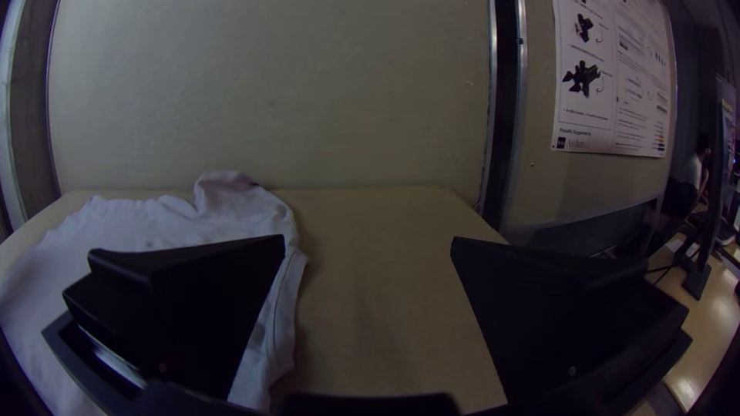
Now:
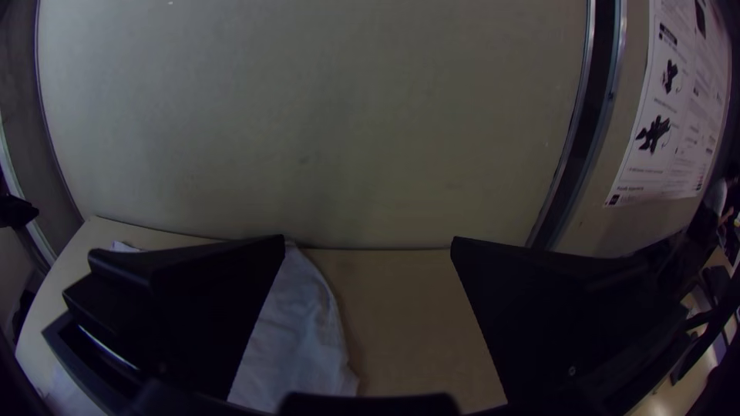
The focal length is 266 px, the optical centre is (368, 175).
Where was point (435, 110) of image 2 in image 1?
[372, 56]
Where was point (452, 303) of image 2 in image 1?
[408, 214]
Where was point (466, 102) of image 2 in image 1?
[395, 49]
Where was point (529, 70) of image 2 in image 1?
[442, 25]
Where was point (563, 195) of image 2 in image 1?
[503, 133]
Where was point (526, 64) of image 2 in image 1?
[439, 21]
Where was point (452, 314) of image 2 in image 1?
[408, 219]
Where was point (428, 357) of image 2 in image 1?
[386, 246]
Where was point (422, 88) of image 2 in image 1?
[360, 41]
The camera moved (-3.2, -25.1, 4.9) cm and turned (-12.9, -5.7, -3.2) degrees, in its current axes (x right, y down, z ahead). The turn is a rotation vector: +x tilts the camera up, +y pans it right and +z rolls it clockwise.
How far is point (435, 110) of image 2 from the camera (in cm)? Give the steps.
Same point in image 1: (372, 56)
Lens distortion: too large to triangulate
Depth by eye ≈ 38.8 cm
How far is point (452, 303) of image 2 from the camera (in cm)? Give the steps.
Same point in image 1: (408, 214)
Lens distortion: too large to triangulate
Depth by eye ≈ 40.1 cm
